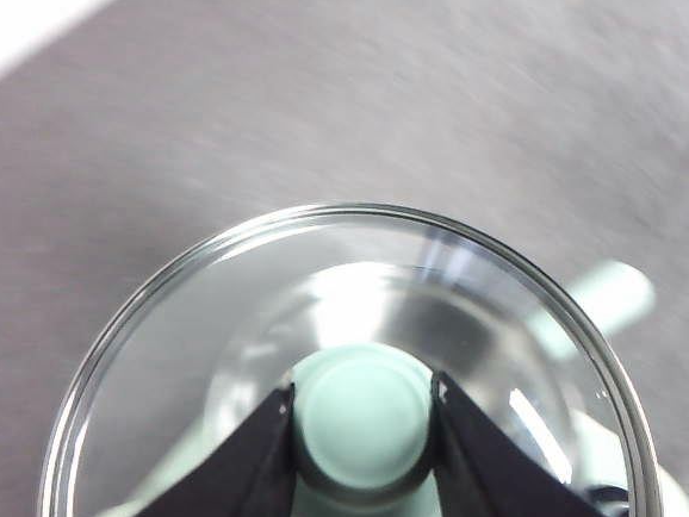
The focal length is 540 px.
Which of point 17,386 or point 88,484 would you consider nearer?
point 88,484

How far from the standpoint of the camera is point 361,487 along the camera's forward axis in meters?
0.100

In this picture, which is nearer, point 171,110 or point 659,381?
point 659,381

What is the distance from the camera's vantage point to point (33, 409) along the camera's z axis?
36.8 cm

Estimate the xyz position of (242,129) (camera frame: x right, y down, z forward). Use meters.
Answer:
(-0.089, -0.113, 0.480)

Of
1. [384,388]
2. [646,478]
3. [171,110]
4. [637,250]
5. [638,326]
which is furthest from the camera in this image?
[171,110]

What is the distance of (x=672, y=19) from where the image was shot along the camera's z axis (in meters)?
0.558

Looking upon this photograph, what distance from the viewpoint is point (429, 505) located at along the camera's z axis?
0.113 meters

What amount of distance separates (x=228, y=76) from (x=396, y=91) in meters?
0.156

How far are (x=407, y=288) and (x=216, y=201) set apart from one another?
299mm

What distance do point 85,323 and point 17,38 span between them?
0.292 meters

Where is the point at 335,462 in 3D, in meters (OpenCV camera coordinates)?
(-0.002, 0.038, 0.102)

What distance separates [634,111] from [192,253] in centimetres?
48.0

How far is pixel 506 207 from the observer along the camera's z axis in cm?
45.1

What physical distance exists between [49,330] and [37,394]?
4.6 centimetres

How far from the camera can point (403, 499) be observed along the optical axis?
0.104 metres

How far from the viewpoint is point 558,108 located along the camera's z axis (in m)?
0.500

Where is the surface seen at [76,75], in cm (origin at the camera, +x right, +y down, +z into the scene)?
(-24.1, -16.5, 50.2)

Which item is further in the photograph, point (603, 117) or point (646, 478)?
point (603, 117)

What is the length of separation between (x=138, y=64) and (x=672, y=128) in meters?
0.495

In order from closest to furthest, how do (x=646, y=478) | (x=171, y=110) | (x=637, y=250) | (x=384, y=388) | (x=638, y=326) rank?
(x=384, y=388)
(x=646, y=478)
(x=638, y=326)
(x=637, y=250)
(x=171, y=110)

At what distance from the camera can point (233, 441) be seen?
93 mm

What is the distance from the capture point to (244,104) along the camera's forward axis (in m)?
0.493
